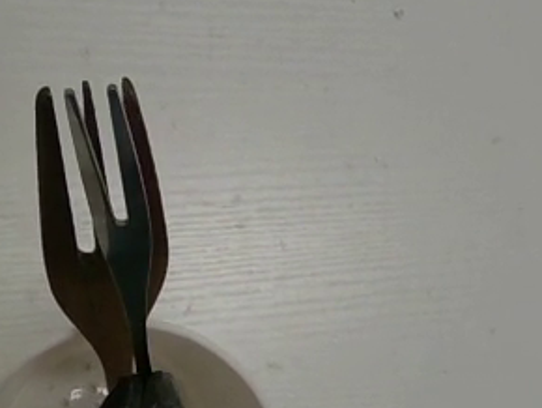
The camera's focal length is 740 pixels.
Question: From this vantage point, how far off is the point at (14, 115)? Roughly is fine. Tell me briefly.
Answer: The point at (14, 115) sits about 245 millimeters away.

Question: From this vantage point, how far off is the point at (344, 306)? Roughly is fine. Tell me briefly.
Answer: The point at (344, 306) sits about 264 millimeters away.

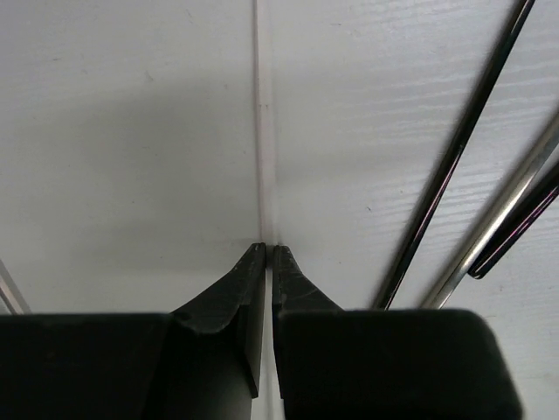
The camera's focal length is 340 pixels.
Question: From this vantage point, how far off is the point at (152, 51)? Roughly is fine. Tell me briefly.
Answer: The point at (152, 51) sits about 125 millimeters away.

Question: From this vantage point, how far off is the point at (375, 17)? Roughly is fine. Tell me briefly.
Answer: The point at (375, 17) sits about 115 millimeters away.

